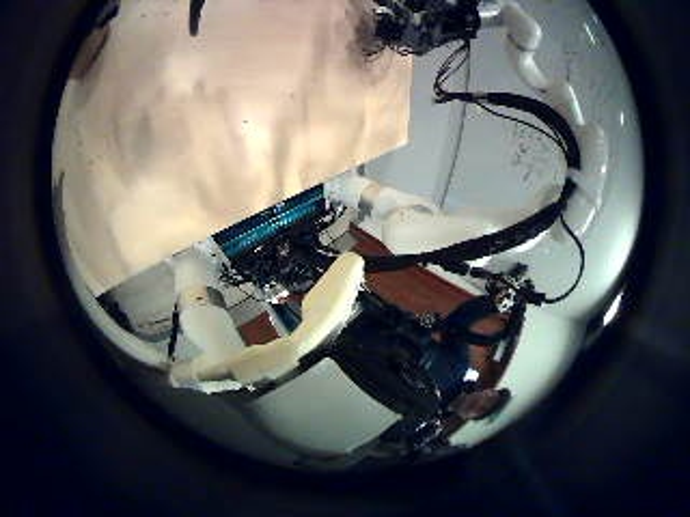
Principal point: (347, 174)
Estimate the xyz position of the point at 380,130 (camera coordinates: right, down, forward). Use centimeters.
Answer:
(10.8, -14.5, 51.8)

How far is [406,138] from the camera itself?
0.677m

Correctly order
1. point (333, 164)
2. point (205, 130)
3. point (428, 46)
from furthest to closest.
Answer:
point (333, 164)
point (428, 46)
point (205, 130)

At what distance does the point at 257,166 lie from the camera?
280mm

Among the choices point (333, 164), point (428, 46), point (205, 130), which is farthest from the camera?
point (333, 164)

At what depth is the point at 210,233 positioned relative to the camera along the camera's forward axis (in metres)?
0.240

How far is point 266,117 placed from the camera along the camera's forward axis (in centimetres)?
26.2

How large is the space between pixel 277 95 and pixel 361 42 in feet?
0.870

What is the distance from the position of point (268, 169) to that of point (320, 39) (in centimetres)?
28.4

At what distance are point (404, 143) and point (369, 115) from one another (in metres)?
0.287

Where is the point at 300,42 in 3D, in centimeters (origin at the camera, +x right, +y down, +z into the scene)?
(-8.8, -25.2, 24.8)

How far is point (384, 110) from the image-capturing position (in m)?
0.503

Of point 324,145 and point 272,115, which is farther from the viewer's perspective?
point 324,145

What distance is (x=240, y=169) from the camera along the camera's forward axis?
0.845 ft

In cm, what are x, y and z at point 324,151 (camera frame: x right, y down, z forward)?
(-5.4, -5.4, 38.4)

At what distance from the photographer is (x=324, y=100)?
1.097ft

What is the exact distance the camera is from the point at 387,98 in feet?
1.610

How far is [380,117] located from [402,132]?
181 mm

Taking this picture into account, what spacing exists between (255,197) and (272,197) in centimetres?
3.8

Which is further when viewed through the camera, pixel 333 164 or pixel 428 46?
pixel 333 164

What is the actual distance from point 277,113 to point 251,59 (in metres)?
0.106

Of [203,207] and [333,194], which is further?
[333,194]

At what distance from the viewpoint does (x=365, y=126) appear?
45.8cm
